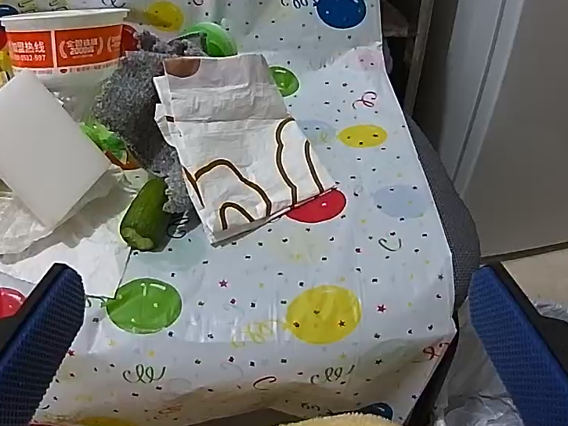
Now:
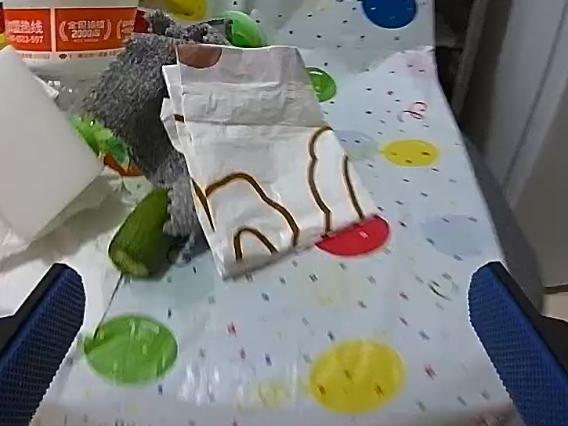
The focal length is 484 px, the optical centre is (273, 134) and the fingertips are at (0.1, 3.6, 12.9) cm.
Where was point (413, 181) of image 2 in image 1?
[364, 159]
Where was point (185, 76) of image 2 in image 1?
[172, 84]
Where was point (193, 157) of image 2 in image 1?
[183, 149]
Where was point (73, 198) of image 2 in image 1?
[87, 190]
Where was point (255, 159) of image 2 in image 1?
[233, 148]
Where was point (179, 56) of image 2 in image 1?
[166, 69]
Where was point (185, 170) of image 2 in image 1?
[176, 160]
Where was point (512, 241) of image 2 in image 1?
[449, 204]
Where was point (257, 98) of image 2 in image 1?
[231, 98]
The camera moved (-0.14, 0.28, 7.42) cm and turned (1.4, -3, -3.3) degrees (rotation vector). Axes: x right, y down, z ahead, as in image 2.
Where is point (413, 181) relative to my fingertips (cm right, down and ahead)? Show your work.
In image 1: (364, 159)
Lens distortion: too large to triangulate
Depth by eye ≈ 34.7 cm
Right of the camera ≈ 10.4 cm
Down from the camera ≈ 3.5 cm
Offset = (right, down, depth) - fingertips = (10.4, 3.5, 34.7) - (0.1, 3.6, 12.9) = (10.3, -0.1, 21.8) cm
Is that point where the fingertips would close? no
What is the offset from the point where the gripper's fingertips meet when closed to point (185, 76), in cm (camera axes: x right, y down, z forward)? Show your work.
In image 1: (172, 84)
Lens distortion: small
Without the rotation = (172, 84) rotated by (-1.4, 3, 3.3) degrees = (201, 91)
Shift in x = 201 - 185 = 16 px
Pixels from centre = 201 - 273 = -72 px
Depth = (focal length * move right - pixels from centre * move ahead) / shift = (484 * (-0.14) - (-72) * 7.42) / 16 = (-67.76 - (-534.24)) / 16 = 466.48 / 16 = 29.2 cm
Right of the camera = (x - centre x) * depth / focal length = (185 - 273) * 29.2 / 484 = -5.3 cm
Down from the camera = (y - centre y) * depth / focal length = (76 - 134) * 29.2 / 484 = -3.5 cm
Offset = (right, down, depth) - fingertips = (-5.3, -3.5, 29.2) - (0.1, 3.6, 12.9) = (-5.4, -7.1, 16.3) cm
Is that point where the fingertips would close? no
